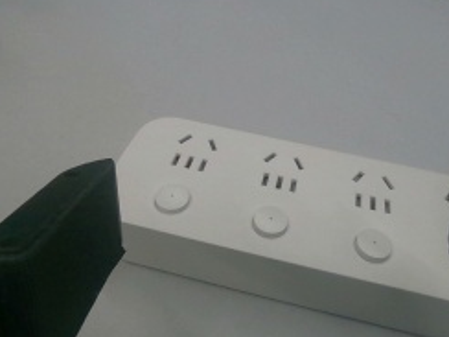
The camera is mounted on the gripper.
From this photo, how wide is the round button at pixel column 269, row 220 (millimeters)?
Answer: Close to 14mm.
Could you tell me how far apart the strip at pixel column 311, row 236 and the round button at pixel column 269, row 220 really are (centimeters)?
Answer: Just about 1.8cm.
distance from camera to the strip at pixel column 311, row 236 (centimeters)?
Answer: About 16.0cm from the camera.
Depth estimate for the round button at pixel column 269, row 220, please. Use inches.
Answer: Roughly 6.3in.
